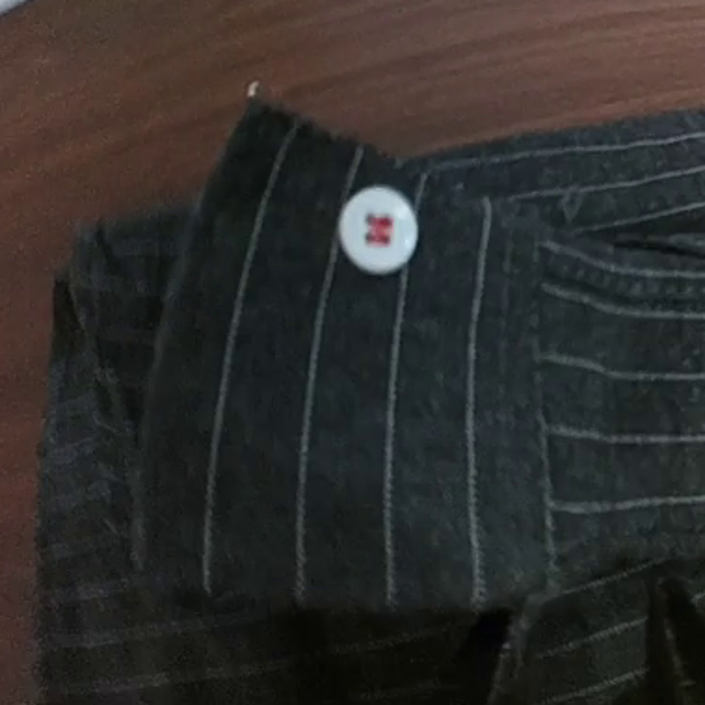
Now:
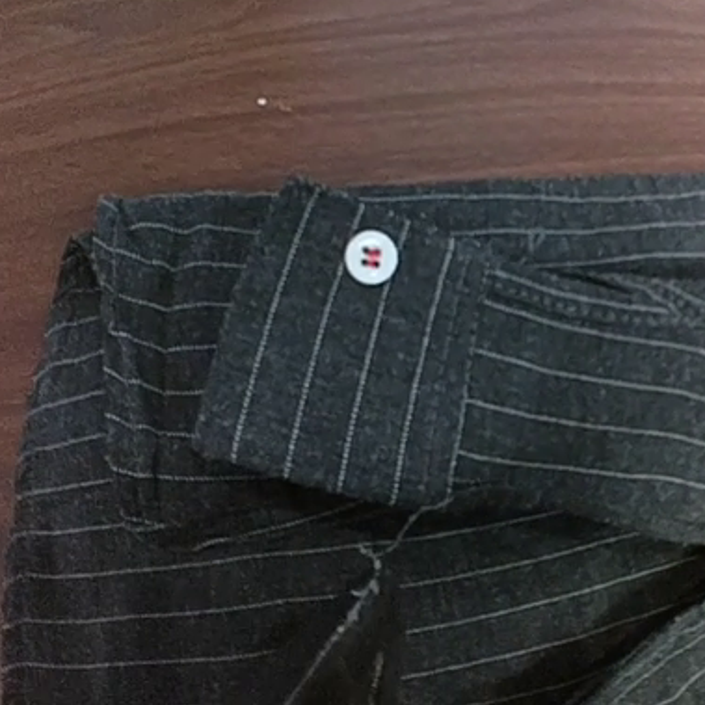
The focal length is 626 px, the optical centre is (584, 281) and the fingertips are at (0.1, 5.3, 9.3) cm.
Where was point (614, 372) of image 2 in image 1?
out of view
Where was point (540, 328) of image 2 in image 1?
[604, 318]
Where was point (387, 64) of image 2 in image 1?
[389, 25]
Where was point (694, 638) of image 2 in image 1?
out of view
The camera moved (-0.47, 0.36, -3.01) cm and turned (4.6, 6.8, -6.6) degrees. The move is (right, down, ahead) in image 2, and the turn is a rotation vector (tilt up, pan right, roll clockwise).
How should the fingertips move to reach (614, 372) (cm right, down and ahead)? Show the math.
Same point in image 1: out of view, so can't triangulate
Depth ≈ 15.4 cm
Right of the camera = (x − centre x) × depth / focal length = (614 − 584) × 15.4 / 626 = 0.7 cm
Down from the camera = (y − centre y) × depth / focal length = (372 − 281) × 15.4 / 626 = 2.2 cm
From the fingertips = (right, down, depth) − fingertips = (0.7, 2.2, 15.4) − (0.1, 5.3, 9.3) = (0.6, -3.1, 6.1) cm
Between the fingers? no
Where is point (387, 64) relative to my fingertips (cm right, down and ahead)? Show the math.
Same point in image 1: (389, 25)
Lens distortion: noticeable, but triangulation still works here
Without the rotation = (389, 25) rotated by (-4.6, -6.8, 6.6) degrees = (341, 48)
Disparity in x = 341 − 387 = -46 px
Pixels from centre = 341 − 584 = -243 px
Depth = (focal length × move right − pixels from centre × move ahead) / disparity = (626 × (-0.47) − (-243) × (-3.01)) / (-46) = (-294.22 − 731.43) / (-46) = -1025.65 / (-46) = 22.3 cm
Right of the camera ≈ -7.5 cm
Down from the camera ≈ -8.3 cm
From the fingertips = (right, down, depth) − fingertips = (-7.5, -8.3, 22.3) − (0.1, 5.3, 9.3) = (-7.6, -13.6, 13.0) cm
Between the fingers? no
